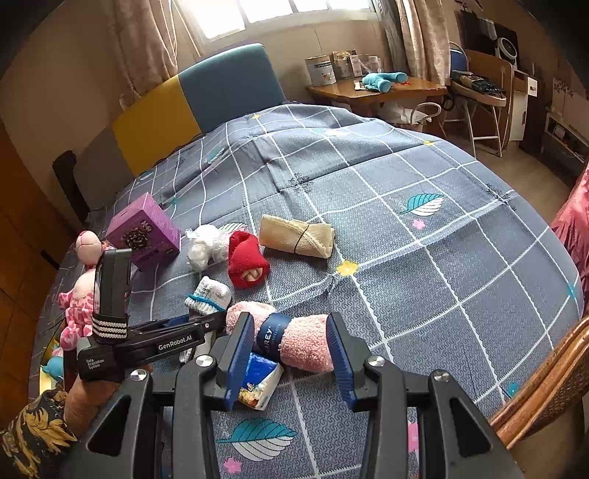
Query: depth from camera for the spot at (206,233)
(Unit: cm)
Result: 33.6 cm
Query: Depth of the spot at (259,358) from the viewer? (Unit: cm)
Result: 20.3 cm
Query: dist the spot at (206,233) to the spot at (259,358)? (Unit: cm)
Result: 21.5 cm
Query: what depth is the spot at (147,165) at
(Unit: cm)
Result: 79.0 cm
